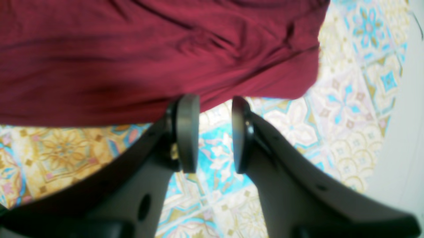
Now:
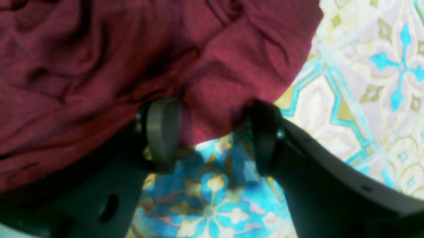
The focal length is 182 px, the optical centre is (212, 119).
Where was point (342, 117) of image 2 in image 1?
[310, 120]
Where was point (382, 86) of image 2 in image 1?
[330, 110]
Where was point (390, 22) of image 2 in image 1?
[340, 81]
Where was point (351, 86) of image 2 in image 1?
[316, 106]
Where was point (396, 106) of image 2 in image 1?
[337, 122]
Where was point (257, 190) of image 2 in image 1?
hidden
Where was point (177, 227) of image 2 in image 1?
[213, 160]
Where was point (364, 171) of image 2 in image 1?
[318, 154]
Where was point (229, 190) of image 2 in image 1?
hidden
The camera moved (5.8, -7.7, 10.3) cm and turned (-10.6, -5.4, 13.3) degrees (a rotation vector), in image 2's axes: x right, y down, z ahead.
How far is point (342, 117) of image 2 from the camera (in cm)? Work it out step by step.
Same point in image 1: (310, 120)
Lens distortion: small
Corrected for the turn = (310, 120) rotated by (10.6, 5.4, -13.3) degrees = (330, 58)
Shift in y = 58 − 117 = -59 px
Pixels from centre = 58 − 119 = -61 px
Depth = (focal length × move down − pixels from centre × move ahead) / shift = (182 × (-7.7) − (-61) × 10.3) / (-59) = (-1401.4 − (-628.3)) / (-59) = -773.1 / (-59) = 13.1 cm
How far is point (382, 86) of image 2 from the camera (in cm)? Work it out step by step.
Same point in image 1: (330, 110)
Lens distortion: small
Corrected for the turn = (330, 110) rotated by (10.6, 5.4, -13.3) degrees = (352, 41)
Shift in y = 41 − 86 = -45 px
Pixels from centre = 41 − 119 = -78 px
Depth = (focal length × move down − pixels from centre × move ahead) / shift = (182 × (-7.7) − (-78) × 10.3) / (-45) = (-1401.4 − (-803.4)) / (-45) = -598 / (-45) = 13.3 cm
